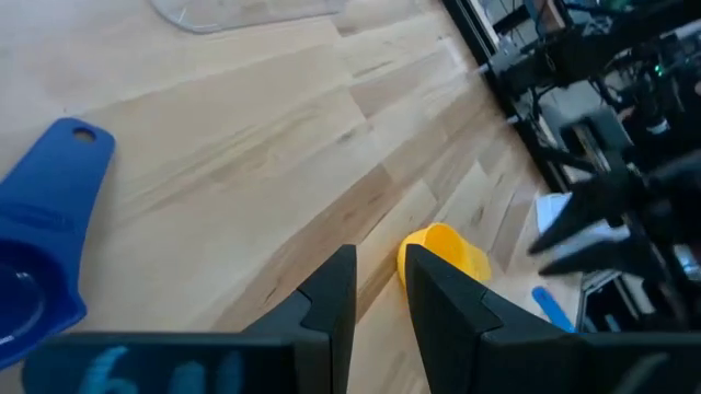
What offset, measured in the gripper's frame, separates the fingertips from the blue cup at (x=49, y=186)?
156 millimetres to the left, 4 millimetres up, 63 millimetres forward
